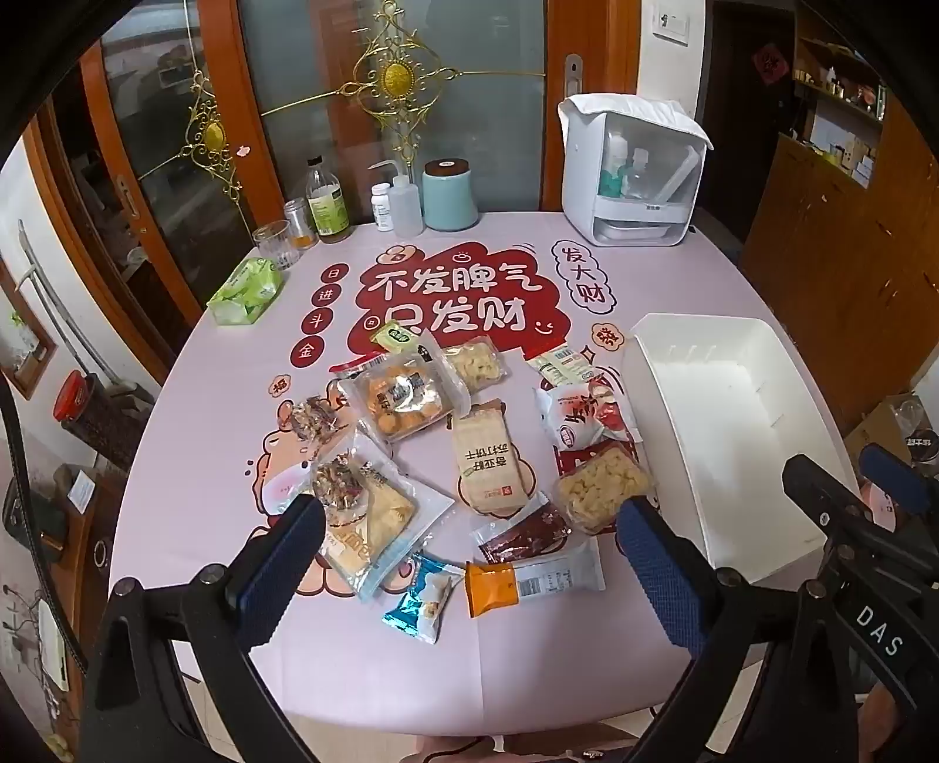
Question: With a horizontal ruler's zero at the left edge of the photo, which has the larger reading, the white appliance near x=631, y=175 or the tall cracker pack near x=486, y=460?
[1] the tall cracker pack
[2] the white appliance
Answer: [2] the white appliance

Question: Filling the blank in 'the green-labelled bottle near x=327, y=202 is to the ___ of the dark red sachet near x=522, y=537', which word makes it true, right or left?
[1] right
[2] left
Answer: [2] left

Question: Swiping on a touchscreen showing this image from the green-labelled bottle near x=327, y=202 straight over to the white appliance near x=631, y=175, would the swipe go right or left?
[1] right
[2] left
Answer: [1] right

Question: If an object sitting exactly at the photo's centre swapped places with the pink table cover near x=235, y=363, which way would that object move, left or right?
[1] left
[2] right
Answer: [1] left

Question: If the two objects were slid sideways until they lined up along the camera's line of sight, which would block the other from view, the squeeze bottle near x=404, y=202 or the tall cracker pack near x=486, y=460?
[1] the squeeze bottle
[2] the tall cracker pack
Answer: [2] the tall cracker pack

